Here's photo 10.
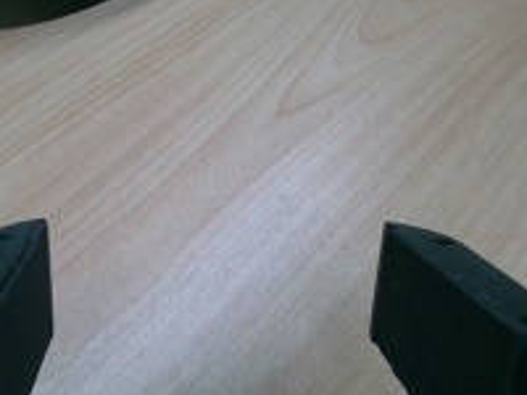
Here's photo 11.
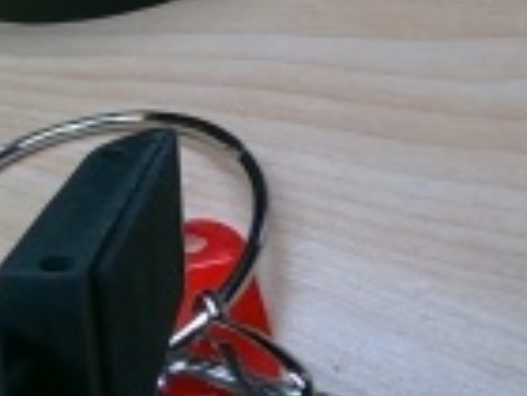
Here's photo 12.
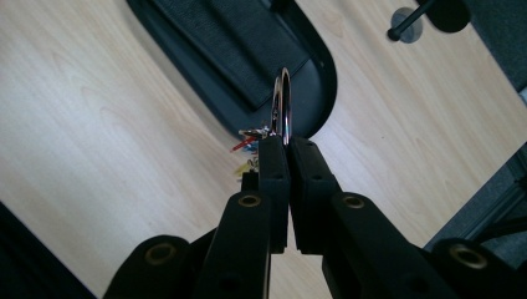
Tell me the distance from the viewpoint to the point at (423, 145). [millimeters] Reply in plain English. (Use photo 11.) Looks like 181 mm.
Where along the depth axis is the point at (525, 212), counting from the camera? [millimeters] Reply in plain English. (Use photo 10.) The camera is 160 mm from the point at (525, 212).
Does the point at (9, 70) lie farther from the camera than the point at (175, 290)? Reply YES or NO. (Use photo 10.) YES
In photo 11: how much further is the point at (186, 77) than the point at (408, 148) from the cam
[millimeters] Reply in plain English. 33 mm behind.
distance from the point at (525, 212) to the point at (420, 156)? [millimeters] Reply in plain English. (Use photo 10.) It comes to 30 mm.
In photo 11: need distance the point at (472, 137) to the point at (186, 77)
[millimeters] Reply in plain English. They're about 77 mm apart.
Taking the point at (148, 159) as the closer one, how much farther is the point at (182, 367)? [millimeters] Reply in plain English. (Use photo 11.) The point at (182, 367) is 43 mm farther back.
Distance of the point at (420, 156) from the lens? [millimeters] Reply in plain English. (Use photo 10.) 172 mm or so.
